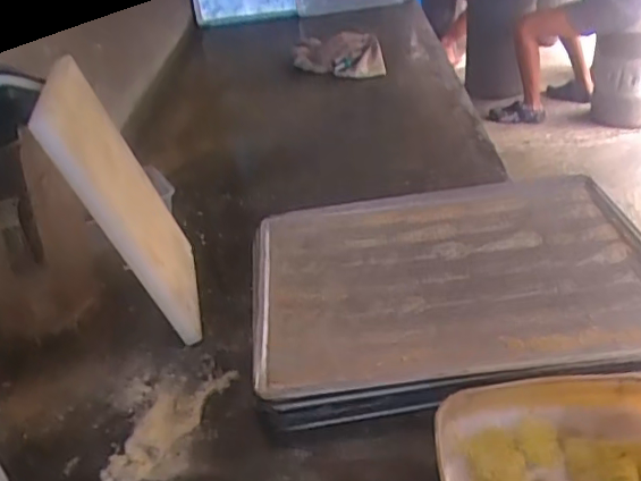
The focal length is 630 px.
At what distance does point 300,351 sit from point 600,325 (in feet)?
0.998

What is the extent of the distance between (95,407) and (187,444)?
12.0 centimetres

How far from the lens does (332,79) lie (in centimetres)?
151.6

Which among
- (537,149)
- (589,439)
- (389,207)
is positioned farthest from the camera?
(537,149)

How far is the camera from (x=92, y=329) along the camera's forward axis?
29.47 inches

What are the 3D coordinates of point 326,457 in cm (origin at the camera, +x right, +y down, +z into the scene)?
(0.5, 19.8, 57.5)

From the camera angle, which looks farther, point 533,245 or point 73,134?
point 533,245

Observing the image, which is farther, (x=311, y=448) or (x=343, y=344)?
(x=343, y=344)

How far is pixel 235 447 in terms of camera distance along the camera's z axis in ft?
1.967

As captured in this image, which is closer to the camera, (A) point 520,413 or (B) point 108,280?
(A) point 520,413

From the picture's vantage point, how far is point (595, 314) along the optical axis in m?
0.657

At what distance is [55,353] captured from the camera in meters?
0.727

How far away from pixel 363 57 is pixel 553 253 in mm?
886

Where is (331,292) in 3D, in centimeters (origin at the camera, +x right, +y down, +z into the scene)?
(1.3, 5.9, 72.6)

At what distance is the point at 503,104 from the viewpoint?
9.217 feet

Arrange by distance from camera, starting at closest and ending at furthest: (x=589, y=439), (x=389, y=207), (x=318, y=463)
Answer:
(x=589, y=439), (x=318, y=463), (x=389, y=207)

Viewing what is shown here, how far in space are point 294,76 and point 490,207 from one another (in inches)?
32.40

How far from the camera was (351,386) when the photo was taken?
1.979 ft

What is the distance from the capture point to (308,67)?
5.012 feet

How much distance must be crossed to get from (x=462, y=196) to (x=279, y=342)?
358 mm

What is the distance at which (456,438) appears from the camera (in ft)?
1.750

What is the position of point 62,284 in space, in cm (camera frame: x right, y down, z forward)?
(-29.8, 5.1, 73.0)

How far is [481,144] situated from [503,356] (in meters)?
0.498
